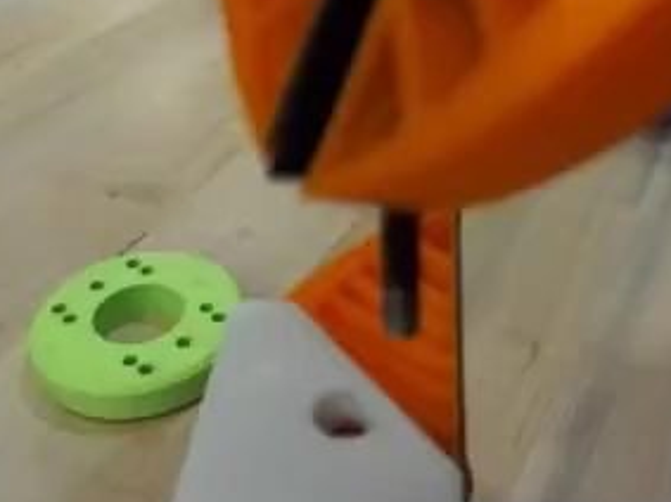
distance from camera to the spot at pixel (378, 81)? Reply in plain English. Looks like 100 millimeters.
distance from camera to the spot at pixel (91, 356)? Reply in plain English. Looks like 372 millimeters.
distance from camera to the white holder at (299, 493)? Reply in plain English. Looks like 113 millimeters.
